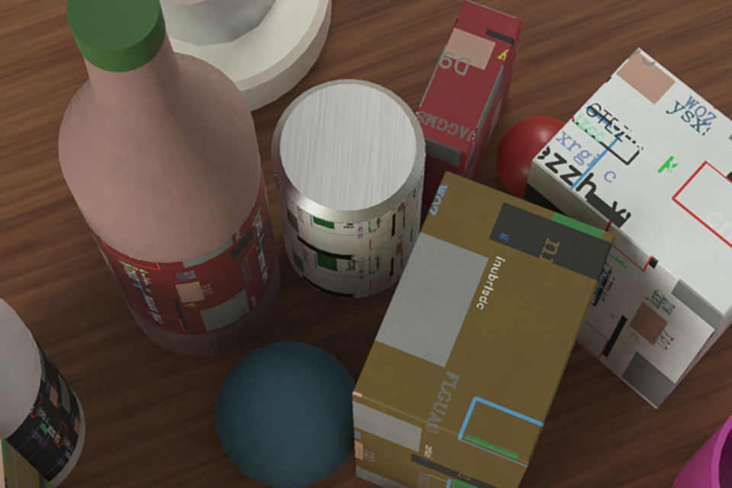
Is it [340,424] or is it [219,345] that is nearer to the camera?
[340,424]

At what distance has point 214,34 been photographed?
0.817 m

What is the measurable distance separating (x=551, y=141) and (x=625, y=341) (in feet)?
0.422

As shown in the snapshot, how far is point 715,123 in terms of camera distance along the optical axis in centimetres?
67.6

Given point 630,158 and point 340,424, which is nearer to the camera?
point 630,158

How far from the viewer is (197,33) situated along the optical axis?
0.813 metres

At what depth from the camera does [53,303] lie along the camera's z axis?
2.699 ft

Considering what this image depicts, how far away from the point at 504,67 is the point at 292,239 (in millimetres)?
126

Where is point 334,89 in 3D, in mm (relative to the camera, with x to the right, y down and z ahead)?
(-14, -67, 725)

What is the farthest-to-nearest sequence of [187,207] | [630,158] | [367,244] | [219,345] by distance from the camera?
[219,345] → [367,244] → [630,158] → [187,207]

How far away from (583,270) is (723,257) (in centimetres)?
5.8

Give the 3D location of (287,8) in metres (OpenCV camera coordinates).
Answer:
(-0.039, -0.116, 0.833)

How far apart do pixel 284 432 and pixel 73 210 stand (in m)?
0.179

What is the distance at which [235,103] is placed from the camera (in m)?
0.641

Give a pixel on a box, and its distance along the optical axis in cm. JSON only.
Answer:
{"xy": [467, 93], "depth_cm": 76.5}

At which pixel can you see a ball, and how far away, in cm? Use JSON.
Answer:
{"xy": [287, 415], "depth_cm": 73.7}

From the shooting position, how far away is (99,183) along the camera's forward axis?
62.5 centimetres

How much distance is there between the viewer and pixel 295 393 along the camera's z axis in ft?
2.427

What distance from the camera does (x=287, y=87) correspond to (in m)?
0.848
